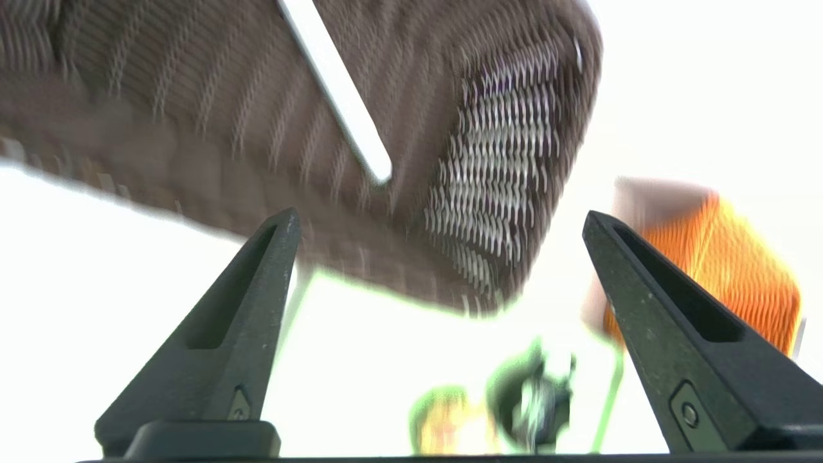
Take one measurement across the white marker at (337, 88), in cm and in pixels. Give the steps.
Actual size: about 2.1 cm
Opposite edges: (325, 95), (352, 80)
Size in pixels = sqrt((352 - 325)^2 + (95 - 80)^2) = 31 px
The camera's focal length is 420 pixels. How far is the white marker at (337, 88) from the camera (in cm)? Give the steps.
Depth = focal length * actual size / size in pixels = 420 * 2.1 / 31 = 28.5 cm
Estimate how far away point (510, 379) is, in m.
0.388
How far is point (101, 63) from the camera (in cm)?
20.6
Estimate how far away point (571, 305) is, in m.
0.432
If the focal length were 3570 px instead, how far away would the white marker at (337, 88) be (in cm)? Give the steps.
Depth = focal length * actual size / size in pixels = 3570 * 2.1 / 31 = 241.8 cm
